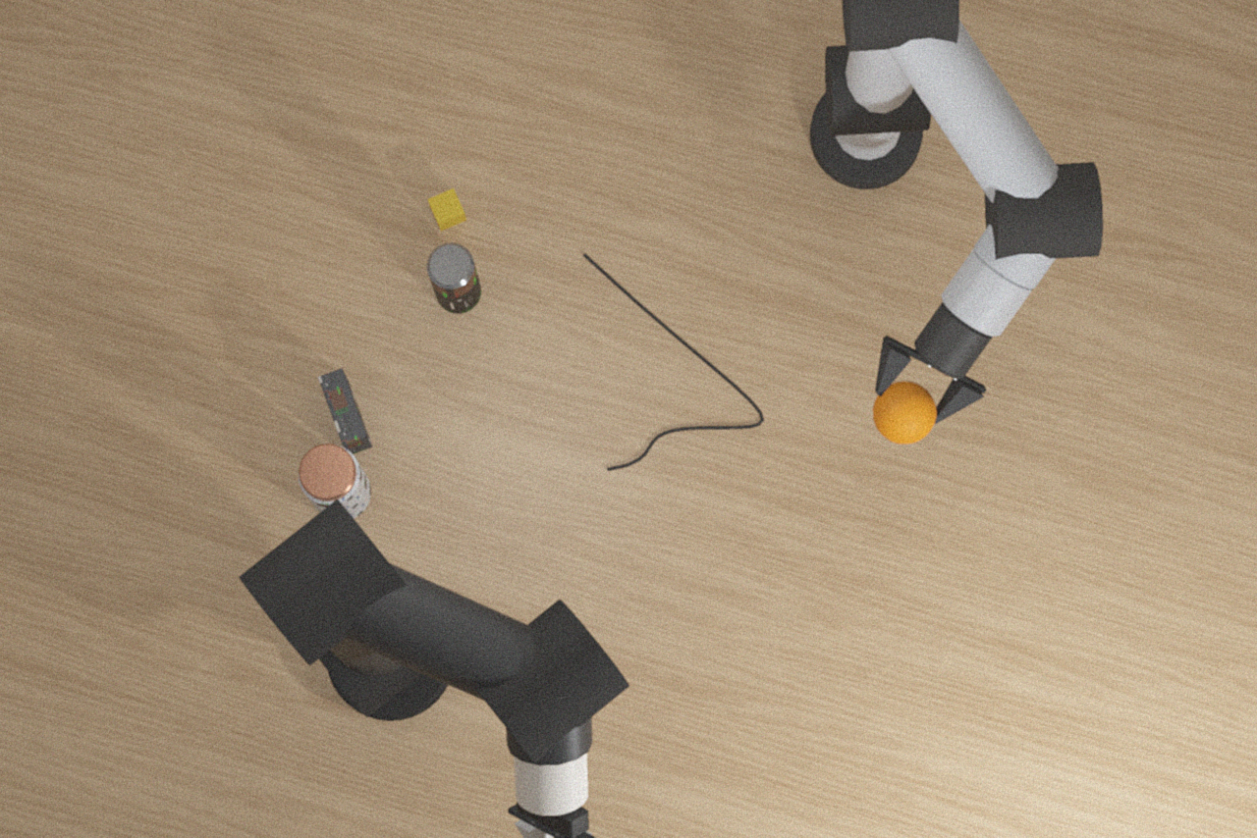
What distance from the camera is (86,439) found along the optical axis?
3232 mm

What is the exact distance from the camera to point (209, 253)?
3271 millimetres

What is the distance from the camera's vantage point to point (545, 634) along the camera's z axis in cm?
268.3

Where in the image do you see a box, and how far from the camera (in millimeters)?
(345,411), 3165 millimeters

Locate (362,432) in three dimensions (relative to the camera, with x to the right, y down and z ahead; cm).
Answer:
(-29.7, 1.5, 316.0)

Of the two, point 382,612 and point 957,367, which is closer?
point 382,612

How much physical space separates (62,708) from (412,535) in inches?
17.25

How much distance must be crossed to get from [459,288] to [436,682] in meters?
0.44

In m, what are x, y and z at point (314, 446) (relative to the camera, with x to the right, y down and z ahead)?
(-0.342, 0.031, 3.079)

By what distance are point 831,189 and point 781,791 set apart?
69.6 centimetres

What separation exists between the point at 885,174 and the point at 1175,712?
693mm

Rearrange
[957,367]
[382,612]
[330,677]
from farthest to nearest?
[330,677] > [957,367] > [382,612]

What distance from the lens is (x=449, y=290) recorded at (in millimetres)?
3136

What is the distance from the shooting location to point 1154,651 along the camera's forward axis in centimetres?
317.5

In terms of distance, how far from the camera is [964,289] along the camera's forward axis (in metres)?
2.92

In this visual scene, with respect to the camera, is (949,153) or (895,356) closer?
(895,356)

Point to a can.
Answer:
[454,278]

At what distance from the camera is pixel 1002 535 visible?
3.20 metres

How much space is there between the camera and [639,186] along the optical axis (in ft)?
10.76
